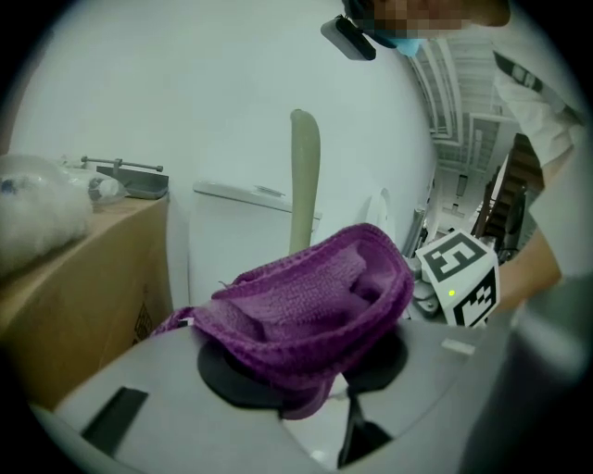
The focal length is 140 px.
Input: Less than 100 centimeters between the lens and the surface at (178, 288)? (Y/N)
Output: Y.
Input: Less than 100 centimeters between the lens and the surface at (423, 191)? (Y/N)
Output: N.
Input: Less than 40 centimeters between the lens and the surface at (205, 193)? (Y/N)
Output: Y.
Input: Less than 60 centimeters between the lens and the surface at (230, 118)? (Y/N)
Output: Y.
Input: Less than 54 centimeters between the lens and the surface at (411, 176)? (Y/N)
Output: N.
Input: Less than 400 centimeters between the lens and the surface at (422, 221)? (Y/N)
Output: Y.
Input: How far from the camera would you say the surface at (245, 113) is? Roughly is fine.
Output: 38 centimeters.
